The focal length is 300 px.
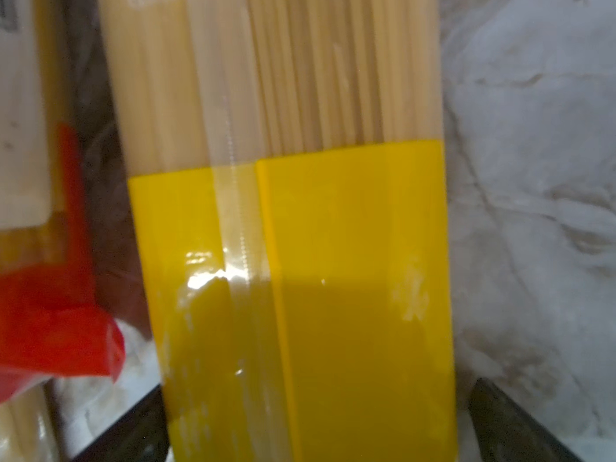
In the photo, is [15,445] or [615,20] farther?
[15,445]

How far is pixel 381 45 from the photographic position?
6.1 centimetres

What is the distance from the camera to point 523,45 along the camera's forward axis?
7.6 cm

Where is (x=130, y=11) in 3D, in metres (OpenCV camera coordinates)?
(-0.038, -0.045, 0.066)

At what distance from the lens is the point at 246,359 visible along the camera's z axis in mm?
73

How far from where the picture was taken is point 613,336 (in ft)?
0.283

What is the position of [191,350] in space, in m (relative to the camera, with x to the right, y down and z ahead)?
(-0.028, 0.027, 0.075)

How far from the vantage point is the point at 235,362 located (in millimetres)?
73

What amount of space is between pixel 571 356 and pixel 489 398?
33 mm

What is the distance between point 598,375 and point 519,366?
0.025 meters

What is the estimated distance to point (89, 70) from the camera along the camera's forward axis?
92mm

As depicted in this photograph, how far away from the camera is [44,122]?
70mm

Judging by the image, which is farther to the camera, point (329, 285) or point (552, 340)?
point (552, 340)

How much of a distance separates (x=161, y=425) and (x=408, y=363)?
0.235 feet

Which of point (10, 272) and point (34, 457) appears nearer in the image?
point (10, 272)

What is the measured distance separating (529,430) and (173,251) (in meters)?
0.094

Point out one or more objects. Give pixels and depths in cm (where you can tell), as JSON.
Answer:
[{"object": "long narrow clear-plastic spaghetti pack", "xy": [288, 148]}, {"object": "grey marble counter", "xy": [594, 194], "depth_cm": 8.0}]

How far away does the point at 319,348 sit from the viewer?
0.230 feet
